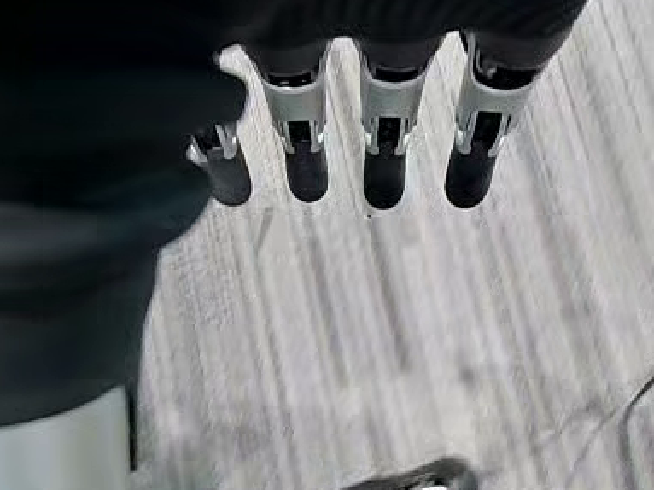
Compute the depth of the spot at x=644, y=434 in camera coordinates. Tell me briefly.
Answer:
Close to 50 centimeters.
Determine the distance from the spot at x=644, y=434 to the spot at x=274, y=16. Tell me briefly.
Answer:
Around 58 centimeters, point to point.
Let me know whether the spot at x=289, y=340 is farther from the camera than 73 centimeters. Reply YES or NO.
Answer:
NO
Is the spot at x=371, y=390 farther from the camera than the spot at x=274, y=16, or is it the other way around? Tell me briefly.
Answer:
The spot at x=371, y=390.
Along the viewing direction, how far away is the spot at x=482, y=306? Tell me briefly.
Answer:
Close to 55 centimeters.
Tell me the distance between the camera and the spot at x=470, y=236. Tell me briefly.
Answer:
It's roughly 56 centimeters from the lens.
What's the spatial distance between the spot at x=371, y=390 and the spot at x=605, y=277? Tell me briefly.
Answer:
I'd say 27 centimeters.
